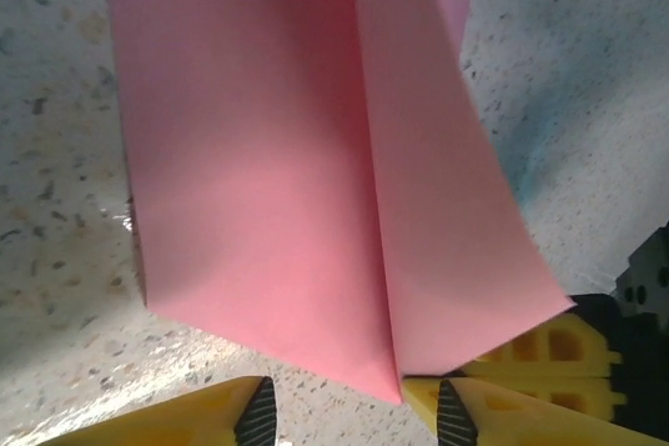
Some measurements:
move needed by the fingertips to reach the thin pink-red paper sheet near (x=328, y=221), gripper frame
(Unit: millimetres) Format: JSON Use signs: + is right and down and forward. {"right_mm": -8, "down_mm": -13, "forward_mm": 50}
